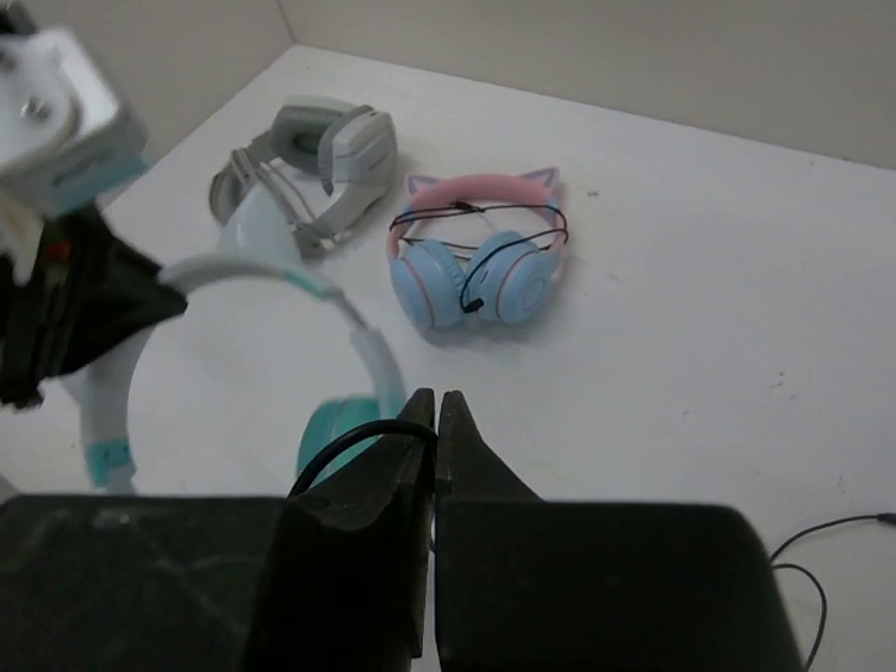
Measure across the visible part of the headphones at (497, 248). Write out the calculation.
Real size ≈ 16.7 cm
Edges: (388, 254), (563, 245)
Size in pixels = √((563 − 388)² + (254 − 245)²) = 175 px
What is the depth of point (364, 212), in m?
0.62
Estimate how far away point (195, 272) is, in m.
0.29
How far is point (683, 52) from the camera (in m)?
0.57
